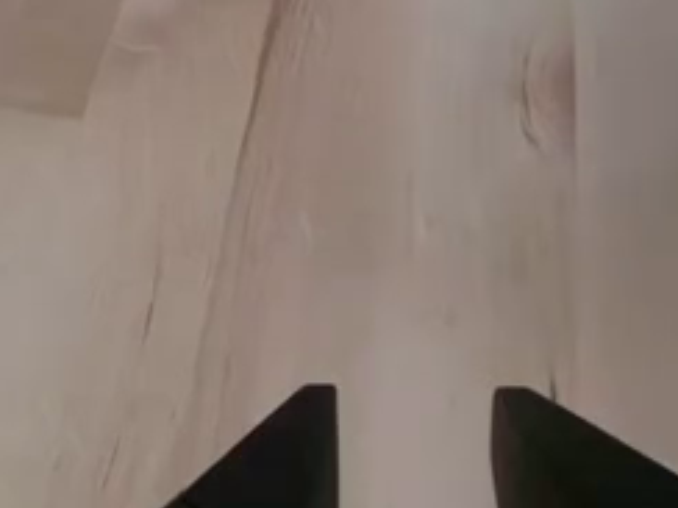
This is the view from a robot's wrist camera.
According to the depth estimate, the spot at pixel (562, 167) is ten inches from the camera.
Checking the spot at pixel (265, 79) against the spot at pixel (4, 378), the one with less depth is the spot at pixel (4, 378).
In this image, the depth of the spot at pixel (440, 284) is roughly nine inches.
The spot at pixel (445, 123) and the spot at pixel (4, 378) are five inches apart.
